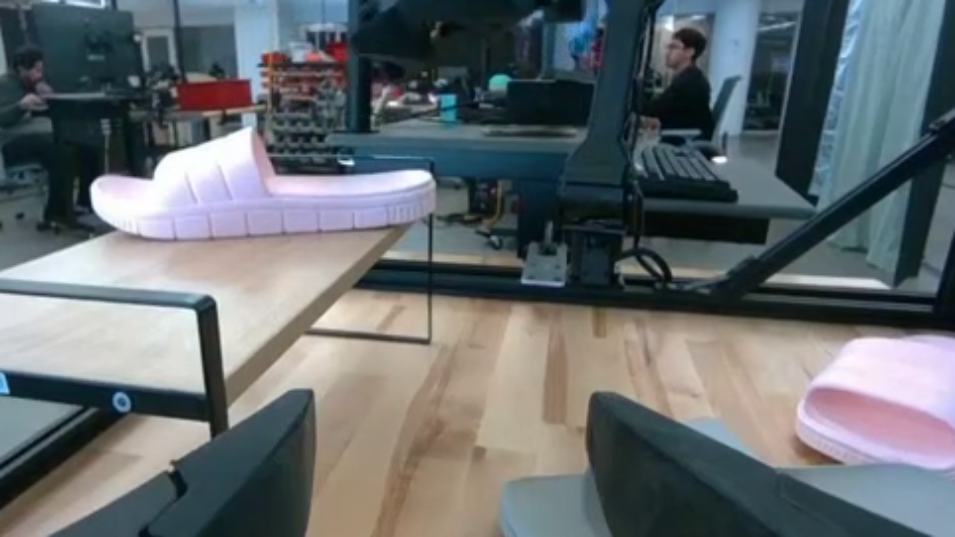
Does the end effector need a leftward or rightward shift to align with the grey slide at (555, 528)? right
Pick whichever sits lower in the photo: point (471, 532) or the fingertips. point (471, 532)
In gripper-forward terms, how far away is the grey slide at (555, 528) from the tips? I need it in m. 0.178
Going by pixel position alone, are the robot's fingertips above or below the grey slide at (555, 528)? above
